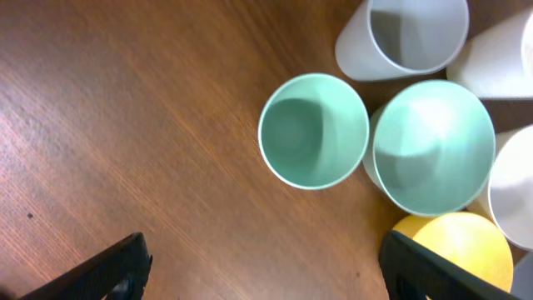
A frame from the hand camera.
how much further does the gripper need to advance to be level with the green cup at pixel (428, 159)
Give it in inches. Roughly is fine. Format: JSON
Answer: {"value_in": 7}
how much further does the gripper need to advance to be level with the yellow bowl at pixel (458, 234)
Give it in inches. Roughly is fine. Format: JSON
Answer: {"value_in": 6}
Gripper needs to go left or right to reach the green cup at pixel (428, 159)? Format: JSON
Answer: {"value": "right"}
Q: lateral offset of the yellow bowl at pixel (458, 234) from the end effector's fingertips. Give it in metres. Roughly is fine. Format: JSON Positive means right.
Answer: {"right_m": 0.20}
